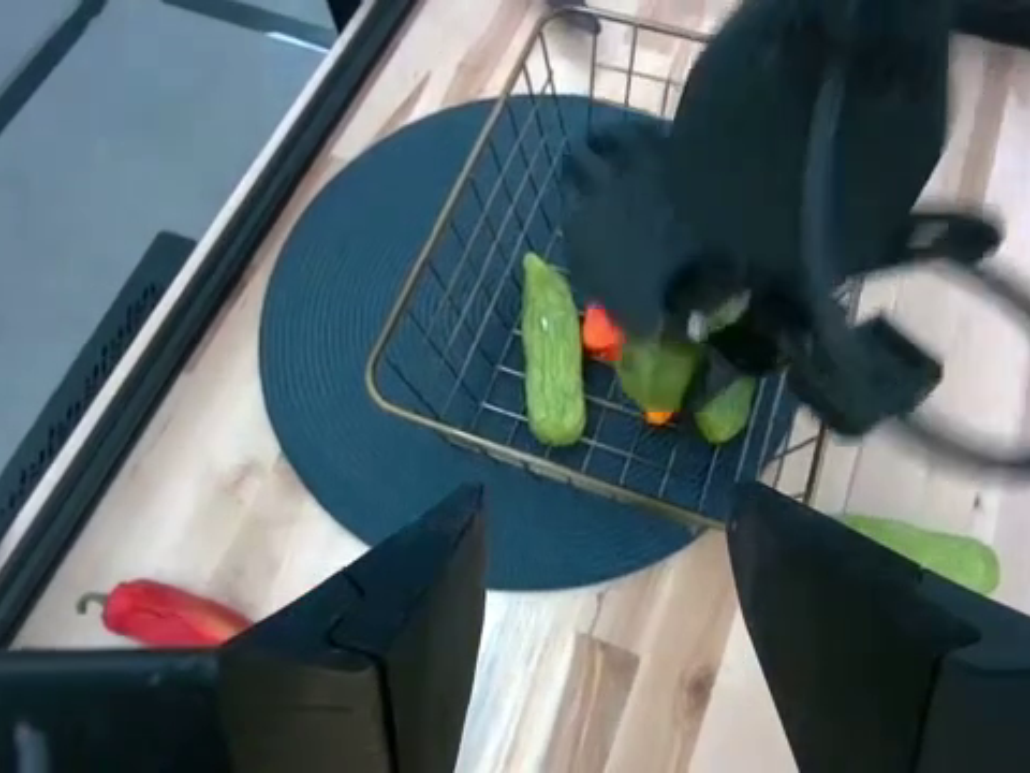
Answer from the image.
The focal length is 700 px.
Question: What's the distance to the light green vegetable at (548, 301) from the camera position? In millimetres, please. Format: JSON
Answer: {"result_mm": 452}

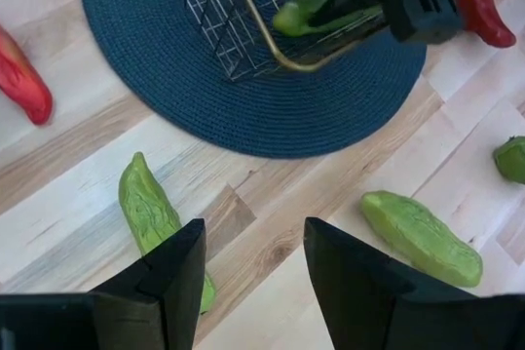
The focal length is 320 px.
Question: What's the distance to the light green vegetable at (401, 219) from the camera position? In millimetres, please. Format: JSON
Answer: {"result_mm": 272}

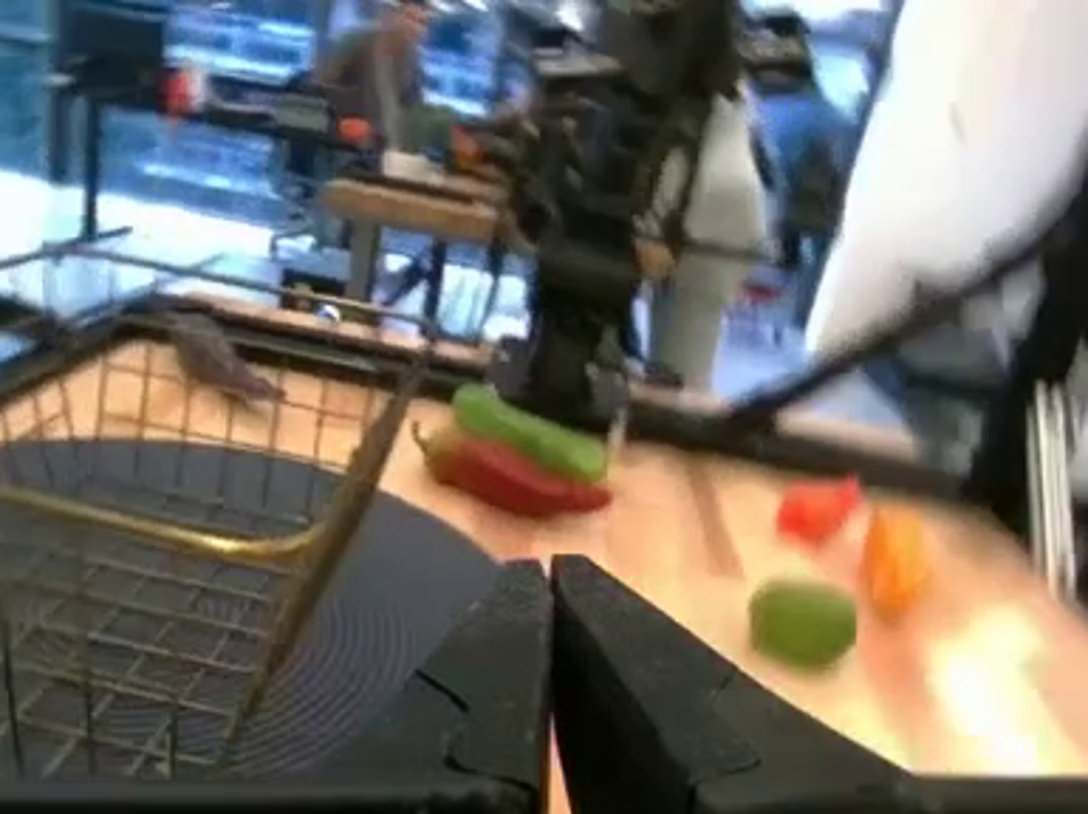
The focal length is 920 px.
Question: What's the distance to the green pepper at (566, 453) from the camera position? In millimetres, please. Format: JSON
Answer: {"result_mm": 598}

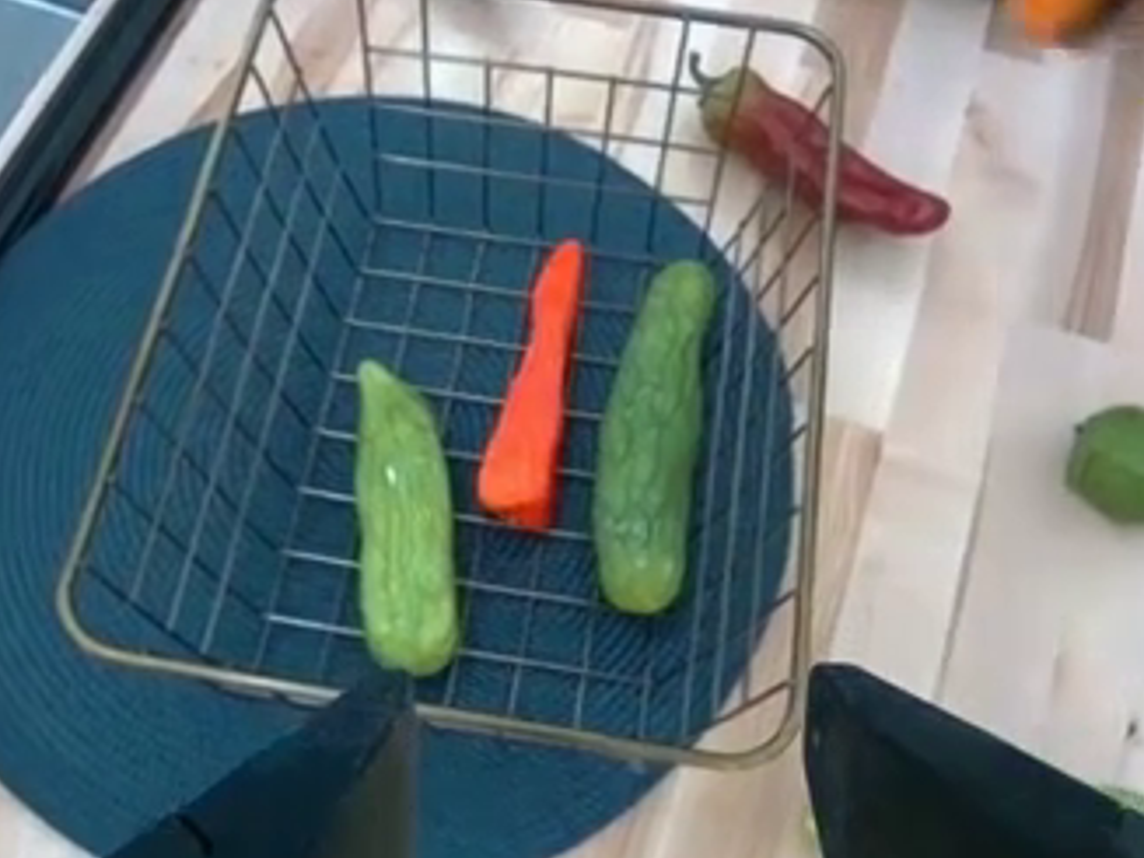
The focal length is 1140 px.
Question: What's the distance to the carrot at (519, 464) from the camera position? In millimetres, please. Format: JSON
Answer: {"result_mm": 458}

